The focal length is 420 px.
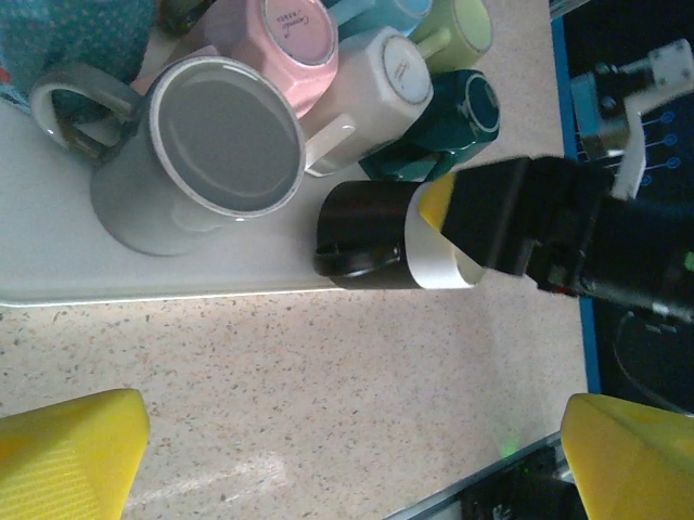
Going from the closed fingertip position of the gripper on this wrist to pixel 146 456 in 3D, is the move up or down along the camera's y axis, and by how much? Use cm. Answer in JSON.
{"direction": "down", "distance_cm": 8.6}

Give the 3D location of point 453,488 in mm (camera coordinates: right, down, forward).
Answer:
(110, 236, 432)

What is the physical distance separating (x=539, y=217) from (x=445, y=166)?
14.6 centimetres

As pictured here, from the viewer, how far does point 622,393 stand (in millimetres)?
681

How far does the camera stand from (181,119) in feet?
0.575

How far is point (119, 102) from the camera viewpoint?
18.3cm

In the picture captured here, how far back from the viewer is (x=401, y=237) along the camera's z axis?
0.266 m

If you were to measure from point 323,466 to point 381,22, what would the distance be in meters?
0.338

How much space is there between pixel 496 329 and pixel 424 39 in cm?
33.6

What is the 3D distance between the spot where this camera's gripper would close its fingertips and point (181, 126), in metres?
0.140

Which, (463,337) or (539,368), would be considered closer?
(463,337)

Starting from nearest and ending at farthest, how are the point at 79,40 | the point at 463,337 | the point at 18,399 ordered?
1. the point at 79,40
2. the point at 18,399
3. the point at 463,337

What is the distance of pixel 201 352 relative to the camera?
0.283 meters

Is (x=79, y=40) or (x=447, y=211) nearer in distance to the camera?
(x=79, y=40)

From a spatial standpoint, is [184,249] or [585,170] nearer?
[585,170]

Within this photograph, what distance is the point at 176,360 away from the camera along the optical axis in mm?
272

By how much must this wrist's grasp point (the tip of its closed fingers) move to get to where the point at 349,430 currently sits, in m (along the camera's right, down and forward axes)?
(0.001, 0.110, 0.262)

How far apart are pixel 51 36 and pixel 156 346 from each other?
0.570 ft

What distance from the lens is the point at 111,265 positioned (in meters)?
0.253

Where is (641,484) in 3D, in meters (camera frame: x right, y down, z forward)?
(0.049, 0.037, 0.069)

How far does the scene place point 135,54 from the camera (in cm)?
21.2

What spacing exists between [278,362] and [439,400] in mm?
197

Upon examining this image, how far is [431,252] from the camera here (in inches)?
10.18

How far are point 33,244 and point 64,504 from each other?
208 mm

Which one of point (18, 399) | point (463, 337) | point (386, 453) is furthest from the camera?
point (463, 337)

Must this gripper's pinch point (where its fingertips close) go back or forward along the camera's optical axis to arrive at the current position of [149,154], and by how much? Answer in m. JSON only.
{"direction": "forward", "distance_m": 0.078}

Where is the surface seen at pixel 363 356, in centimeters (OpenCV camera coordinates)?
(1.5, 8.6, 37.4)
